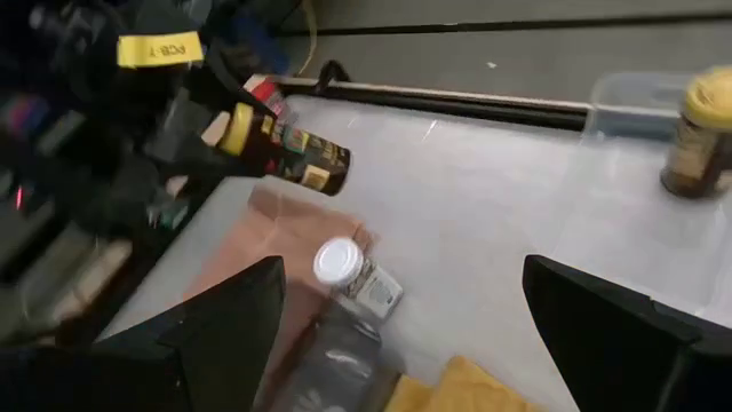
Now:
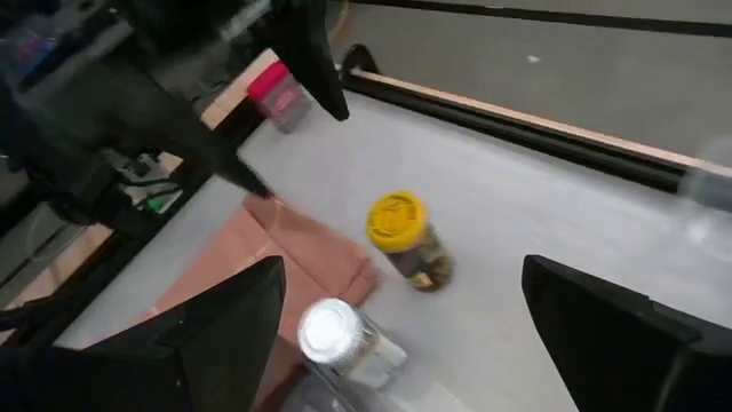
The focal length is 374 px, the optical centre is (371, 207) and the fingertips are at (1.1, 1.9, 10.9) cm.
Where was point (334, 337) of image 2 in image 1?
[342, 262]
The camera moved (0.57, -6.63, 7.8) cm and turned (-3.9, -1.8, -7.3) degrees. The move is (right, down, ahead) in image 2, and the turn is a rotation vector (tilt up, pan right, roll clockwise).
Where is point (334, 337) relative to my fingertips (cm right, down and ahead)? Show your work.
Same point in image 1: (342, 262)
Lens distortion: small
With the camera's turn undone = (342, 262) rotated by (3.9, 1.8, 7.3) degrees = (349, 233)
Shift in y = 233 − 337 = -104 px
Pixels from centre = 233 − 207 = 26 px
Depth = (focal length × move down − pixels from centre × move ahead) ÷ shift = (374 × (-6.63) − 26 × 7.8) ÷ (-104) = (-2479.62 − 202.8) ÷ (-104) = -2682.42 ÷ (-104) = 25.8 cm
Right of the camera = (x − centre x) × depth ÷ focal length = (334 − 371) × 25.8 ÷ 374 = -2.6 cm
Down from the camera = (y − centre y) × depth ÷ focal length = (337 − 207) × 25.8 ÷ 374 = 9.0 cm
Offset = (right, down, depth) − fingertips = (-2.6, 9.0, 25.8) − (1.1, 1.9, 10.9) = (-3.7, 7.1, 14.9) cm
Between the fingers? no
